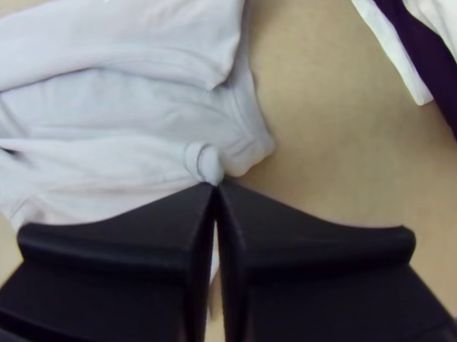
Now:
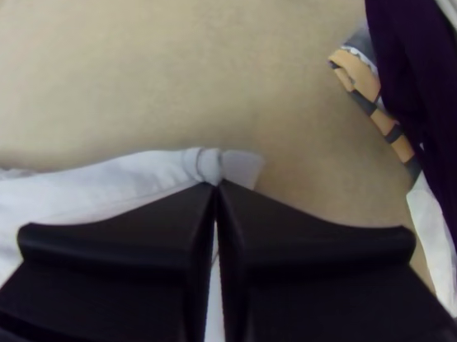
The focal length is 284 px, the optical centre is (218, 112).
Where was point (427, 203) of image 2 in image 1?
[367, 3]
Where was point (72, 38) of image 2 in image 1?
out of view
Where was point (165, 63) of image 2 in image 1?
out of view
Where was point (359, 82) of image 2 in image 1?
out of view
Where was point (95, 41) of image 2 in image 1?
out of view
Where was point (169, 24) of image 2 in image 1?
out of view
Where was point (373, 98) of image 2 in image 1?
out of view
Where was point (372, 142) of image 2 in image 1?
out of view
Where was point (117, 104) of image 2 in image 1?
out of view
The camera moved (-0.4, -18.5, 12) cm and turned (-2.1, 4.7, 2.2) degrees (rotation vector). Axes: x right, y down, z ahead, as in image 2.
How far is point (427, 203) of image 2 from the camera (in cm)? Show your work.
In image 1: (367, 3)
Lens distortion: too large to triangulate
Estimated depth ≈ 13.6 cm
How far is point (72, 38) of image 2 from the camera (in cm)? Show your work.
In image 1: out of view, so can't triangulate
Estimated depth ≈ 19.7 cm
